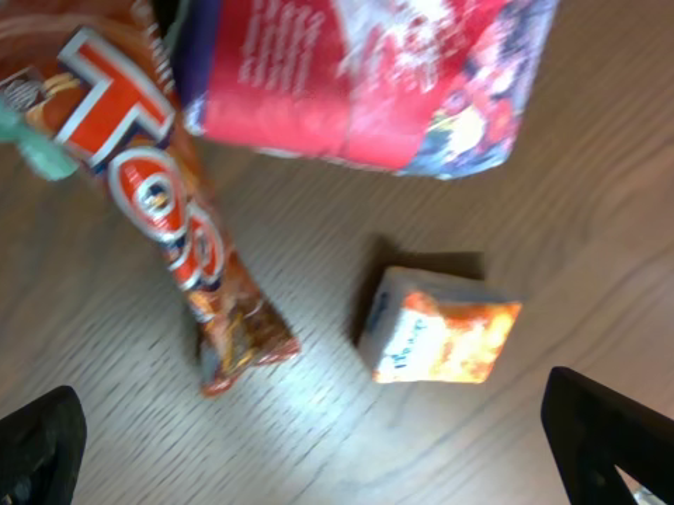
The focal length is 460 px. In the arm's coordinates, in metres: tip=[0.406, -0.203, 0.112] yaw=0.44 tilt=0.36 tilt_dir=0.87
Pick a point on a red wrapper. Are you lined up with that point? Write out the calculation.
Red wrapper: pixel (66, 55)
Spot straight below the gripper: (227, 281)
Gap right in the image ≈ -0.042 m
Gap up in the image ≈ 0.074 m
Image right, in the arm's axes = (cos(yaw), sin(yaw)) = (cos(0.44), sin(0.44)) = (0.905, 0.426)
Image up, in the arm's axes = (-sin(yaw), cos(yaw)) = (-0.426, 0.905)
Move = gap right × image right + gap up × image up = -0.042 × (0.905, 0.426) + 0.074 × (-0.426, 0.905) = (-0.070, 0.049) m
Target = tip + move = (0.406, -0.203) + (-0.070, 0.049) = (0.336, -0.154) m
Length of the move = √((-0.070)² + 0.049²) = 0.085 m
Lined up (within 0.02 m)? 0.085 ≥ 0.02, so no
